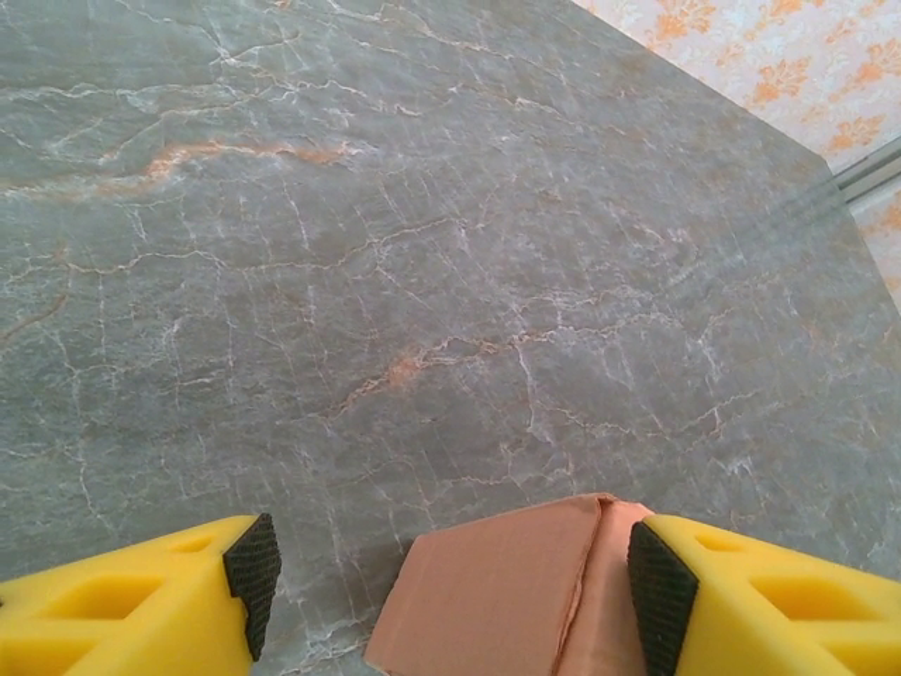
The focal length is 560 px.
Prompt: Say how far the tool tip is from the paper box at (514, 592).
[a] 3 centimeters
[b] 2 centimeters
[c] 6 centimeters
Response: a

